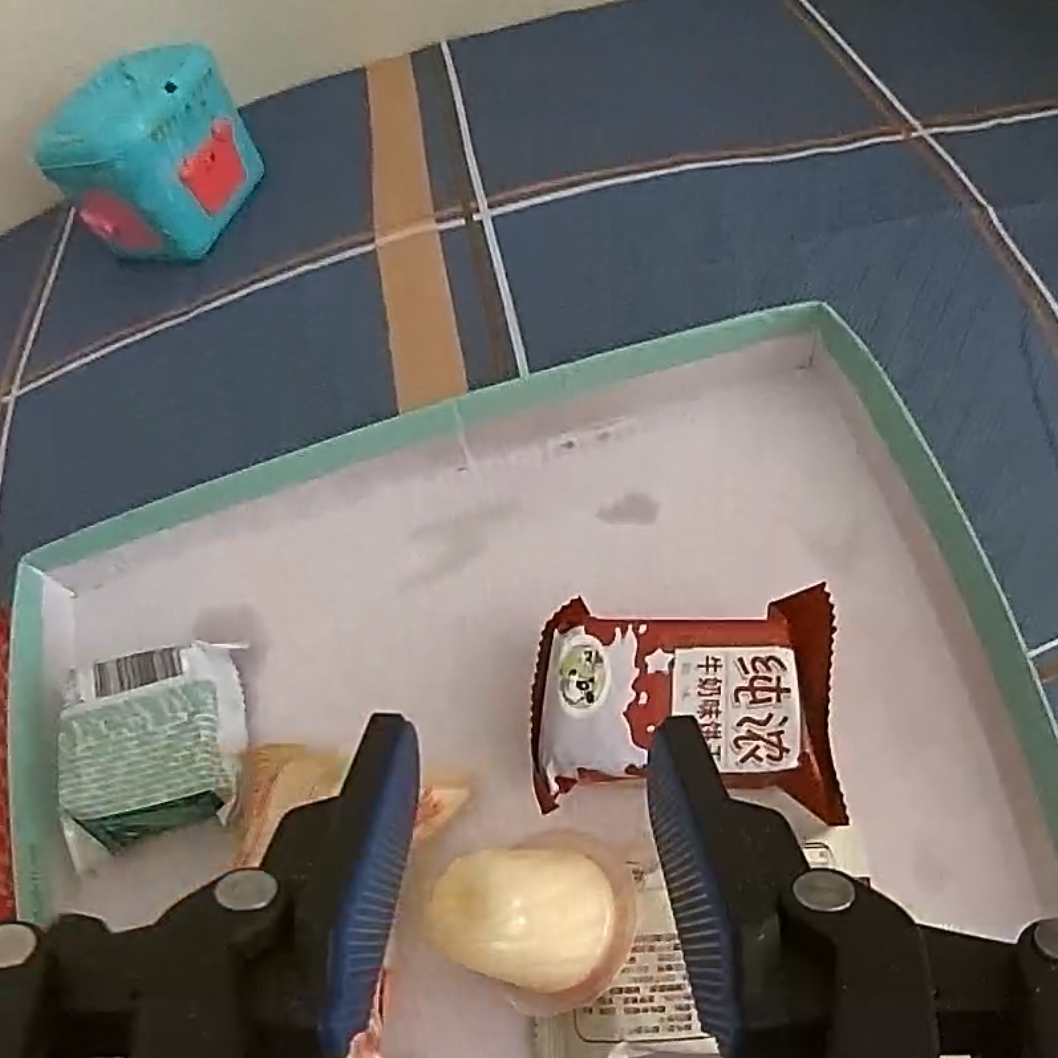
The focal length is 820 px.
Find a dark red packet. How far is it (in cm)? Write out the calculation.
Pixel: (755, 679)
Edges: (531, 722), (827, 705)
Apparent size = √((827 − 531)² + (722 − 705)²) = 296 px
Physical size ≈ 7.4 cm
Distance = focal length × physical size ÷ apparent size = 820 × 7.4 ÷ 296 = 20.5 cm
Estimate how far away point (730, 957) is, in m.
0.069
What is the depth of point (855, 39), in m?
0.348
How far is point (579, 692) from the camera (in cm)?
20.0
